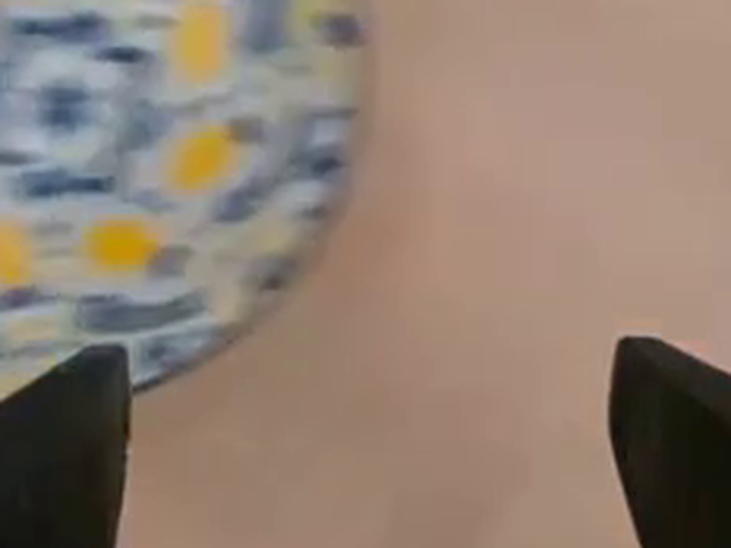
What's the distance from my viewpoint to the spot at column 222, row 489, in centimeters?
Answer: I'd say 23 centimeters.
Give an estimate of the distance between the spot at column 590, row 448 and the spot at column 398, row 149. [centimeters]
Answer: Approximately 8 centimeters.
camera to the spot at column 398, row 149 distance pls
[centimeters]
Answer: Approximately 23 centimeters.
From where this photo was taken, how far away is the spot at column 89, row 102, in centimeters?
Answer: Depth: 22 centimeters.
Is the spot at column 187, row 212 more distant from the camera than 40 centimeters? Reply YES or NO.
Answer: NO
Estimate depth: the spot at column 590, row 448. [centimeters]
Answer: Somewhere near 23 centimeters.
